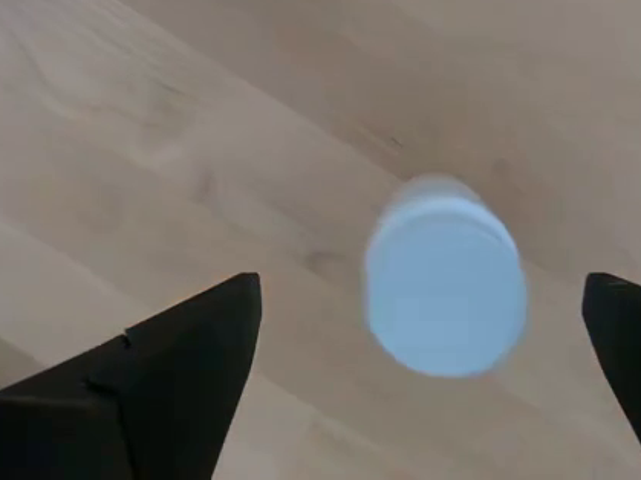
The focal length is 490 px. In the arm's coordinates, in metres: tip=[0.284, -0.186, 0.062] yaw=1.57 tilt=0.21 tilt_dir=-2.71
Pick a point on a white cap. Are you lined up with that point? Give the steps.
White cap: pixel (442, 271)
Spot straight below the gripper: (421, 290)
Gap right in the image ≈ 0.004 m
Gap up in the image ≈ 0.006 m
Image right, in the arm's axes = (cos(yaw), sin(yaw)) = (cos(1.57), sin(1.57)) = (0.001, 1.000)
Image up, in the arm's axes = (-sin(yaw), cos(yaw)) = (-1.000, 0.001)
Move = gap right * image right + gap up * image up = 0.004 * (0.001, 1.000) + 0.006 * (-1.000, 0.001) = (-0.006, 0.004) m
Goal = tip + move = (0.284, -0.186) + (-0.006, 0.004) = (0.278, -0.182) m
Length of the move = sqrt((-0.006)^2 + 0.004^2) = 0.007 m
Lined up (within 0.02 m)? 0.007 < 0.02, so yes
